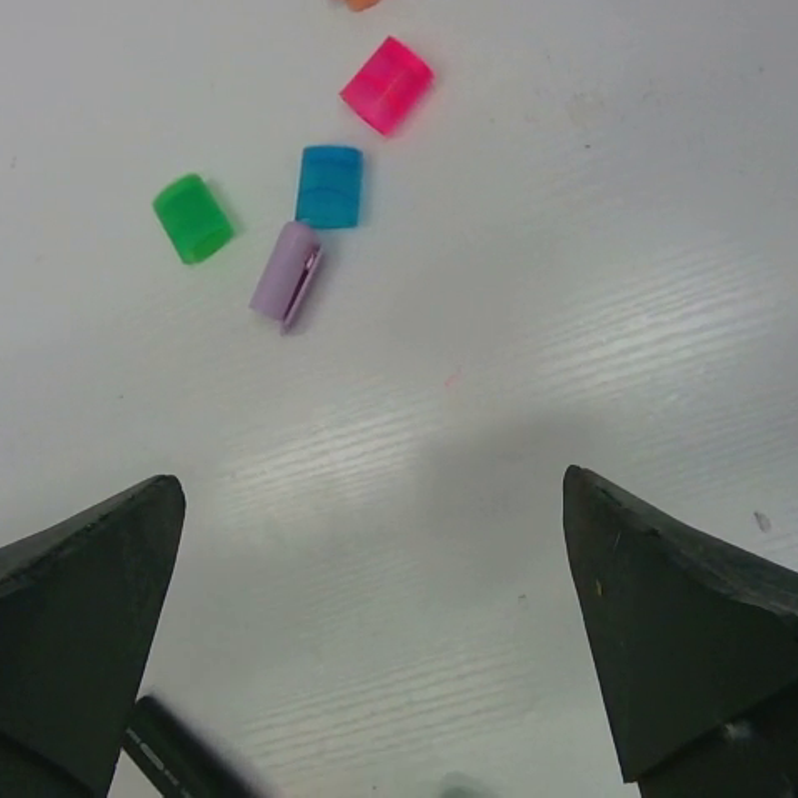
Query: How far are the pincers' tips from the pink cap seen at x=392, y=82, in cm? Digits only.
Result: 18
